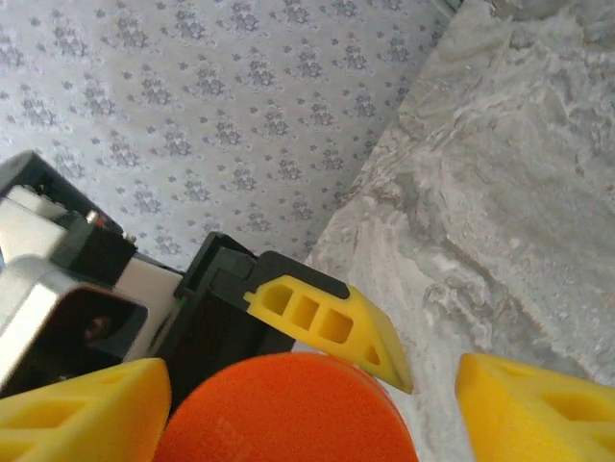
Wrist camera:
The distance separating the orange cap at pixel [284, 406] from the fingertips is 0.020 m.
